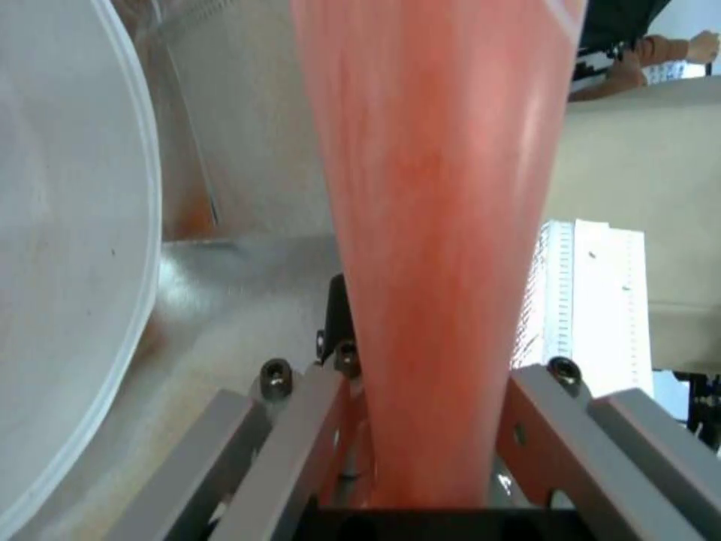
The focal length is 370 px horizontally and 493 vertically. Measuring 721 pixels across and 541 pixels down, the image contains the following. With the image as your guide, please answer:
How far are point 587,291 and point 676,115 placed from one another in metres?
0.557

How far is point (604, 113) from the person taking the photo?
21.85 inches

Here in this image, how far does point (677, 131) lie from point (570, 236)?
54.1 cm

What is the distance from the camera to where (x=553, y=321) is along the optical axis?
0.139 m

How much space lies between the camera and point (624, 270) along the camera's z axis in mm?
134

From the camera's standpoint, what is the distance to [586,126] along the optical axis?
562 millimetres

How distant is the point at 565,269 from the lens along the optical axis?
14.1 cm

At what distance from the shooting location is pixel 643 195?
0.524m

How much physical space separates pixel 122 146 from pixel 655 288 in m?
0.654

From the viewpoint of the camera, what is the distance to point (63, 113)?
19.8cm

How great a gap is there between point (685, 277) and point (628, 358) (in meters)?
0.531

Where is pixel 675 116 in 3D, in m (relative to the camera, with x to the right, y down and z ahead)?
(0.451, -0.164, 0.517)

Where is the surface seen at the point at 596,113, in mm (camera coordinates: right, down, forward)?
(365, -181, 560)

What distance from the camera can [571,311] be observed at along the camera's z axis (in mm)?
136

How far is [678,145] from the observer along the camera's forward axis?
512mm

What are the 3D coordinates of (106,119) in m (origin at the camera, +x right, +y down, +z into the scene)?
(-0.138, -0.061, 0.197)
